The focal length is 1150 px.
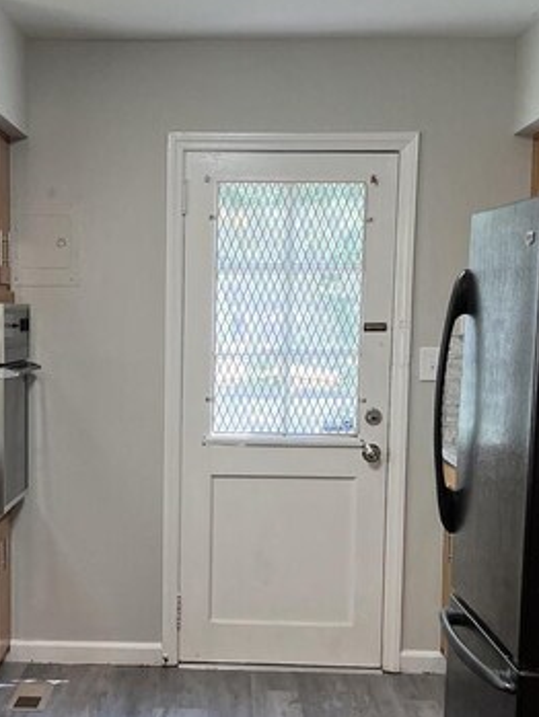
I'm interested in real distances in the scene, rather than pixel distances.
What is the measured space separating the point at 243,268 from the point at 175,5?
3.33 ft

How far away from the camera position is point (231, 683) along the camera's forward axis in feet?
14.4

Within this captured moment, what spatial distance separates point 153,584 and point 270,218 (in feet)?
5.01

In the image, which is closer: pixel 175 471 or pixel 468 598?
pixel 468 598

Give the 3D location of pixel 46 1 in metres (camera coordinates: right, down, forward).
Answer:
(-0.75, -1.20, 3.90)

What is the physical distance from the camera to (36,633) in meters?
4.54

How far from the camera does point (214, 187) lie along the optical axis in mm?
4489

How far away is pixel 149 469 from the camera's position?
4.54 m

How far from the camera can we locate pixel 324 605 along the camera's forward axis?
15.1ft

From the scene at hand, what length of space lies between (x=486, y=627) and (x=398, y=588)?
1.91m

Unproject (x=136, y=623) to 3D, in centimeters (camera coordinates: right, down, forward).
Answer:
(-54, 108, 457)

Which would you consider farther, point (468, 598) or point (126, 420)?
point (126, 420)

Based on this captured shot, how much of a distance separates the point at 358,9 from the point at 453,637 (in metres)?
2.25

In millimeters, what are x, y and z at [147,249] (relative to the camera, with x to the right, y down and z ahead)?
(-483, -422, 4501)

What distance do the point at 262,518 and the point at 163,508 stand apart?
0.40m

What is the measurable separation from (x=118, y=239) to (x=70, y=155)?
0.37 metres

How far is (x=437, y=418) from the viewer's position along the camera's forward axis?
2.89 meters

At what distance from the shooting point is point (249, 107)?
14.8ft

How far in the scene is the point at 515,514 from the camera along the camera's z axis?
97.5 inches

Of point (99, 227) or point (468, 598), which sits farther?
point (99, 227)

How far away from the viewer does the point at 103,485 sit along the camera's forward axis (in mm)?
4527
